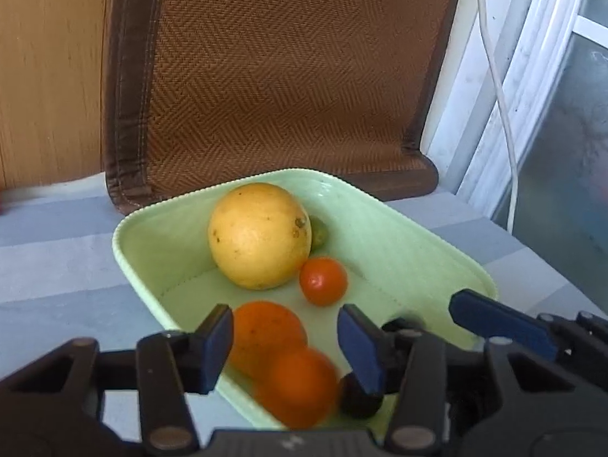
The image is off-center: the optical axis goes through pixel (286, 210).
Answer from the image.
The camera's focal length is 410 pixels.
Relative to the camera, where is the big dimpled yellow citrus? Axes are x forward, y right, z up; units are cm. [22.3, -1.7, -0.9]
